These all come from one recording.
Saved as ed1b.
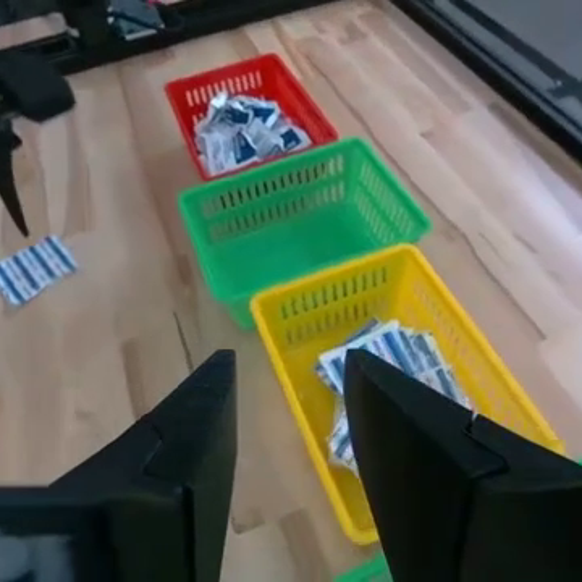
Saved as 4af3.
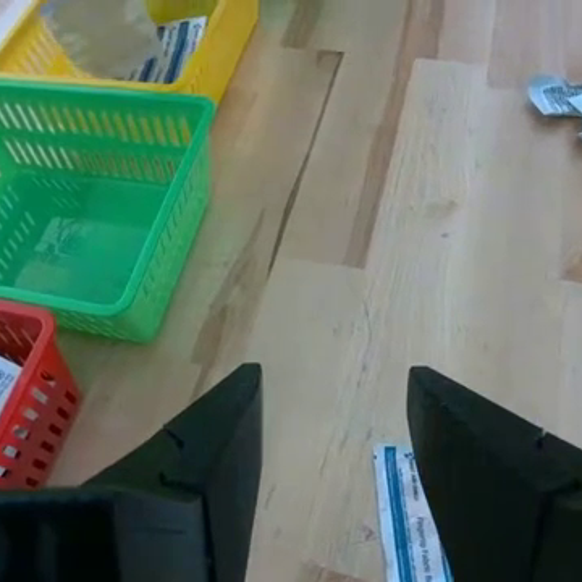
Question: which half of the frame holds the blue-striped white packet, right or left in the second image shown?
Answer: right

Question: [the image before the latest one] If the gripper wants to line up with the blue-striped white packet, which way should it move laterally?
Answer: left

